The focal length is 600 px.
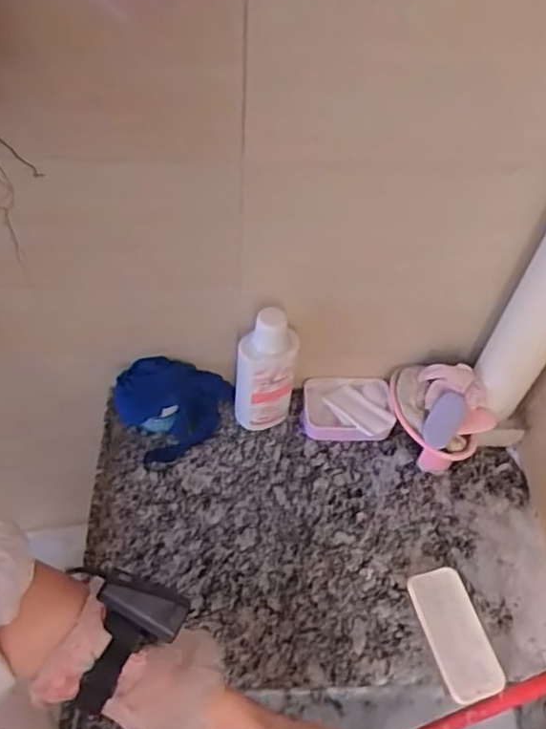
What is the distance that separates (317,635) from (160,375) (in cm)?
38.7

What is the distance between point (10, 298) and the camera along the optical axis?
0.726 m

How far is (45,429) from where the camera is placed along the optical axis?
951 millimetres

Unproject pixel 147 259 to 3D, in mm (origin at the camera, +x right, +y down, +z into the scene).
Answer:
(-143, -120, 685)

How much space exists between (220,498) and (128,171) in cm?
43.4

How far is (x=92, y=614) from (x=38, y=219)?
1.334ft

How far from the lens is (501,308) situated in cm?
76.3

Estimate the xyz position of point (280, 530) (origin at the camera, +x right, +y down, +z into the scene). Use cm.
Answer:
(0.9, 21.8, 78.6)

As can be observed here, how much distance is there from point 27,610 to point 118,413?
410 mm

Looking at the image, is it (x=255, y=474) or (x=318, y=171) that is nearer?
(x=318, y=171)

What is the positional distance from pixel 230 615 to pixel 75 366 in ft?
1.300

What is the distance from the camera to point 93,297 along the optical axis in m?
0.732

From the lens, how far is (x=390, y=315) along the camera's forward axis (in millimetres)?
778

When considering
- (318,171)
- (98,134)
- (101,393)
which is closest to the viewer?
(98,134)

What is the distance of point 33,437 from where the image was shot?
0.963 m

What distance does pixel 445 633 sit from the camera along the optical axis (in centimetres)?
69.6

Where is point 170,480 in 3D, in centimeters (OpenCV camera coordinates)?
(-14.0, 15.8, 81.8)

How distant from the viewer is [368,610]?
73.3 cm

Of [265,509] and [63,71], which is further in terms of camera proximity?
[265,509]

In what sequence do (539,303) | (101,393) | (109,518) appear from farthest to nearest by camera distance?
1. (101,393)
2. (109,518)
3. (539,303)

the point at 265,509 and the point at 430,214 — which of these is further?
the point at 265,509

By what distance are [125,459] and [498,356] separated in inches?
20.30

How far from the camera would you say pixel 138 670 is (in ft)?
1.534
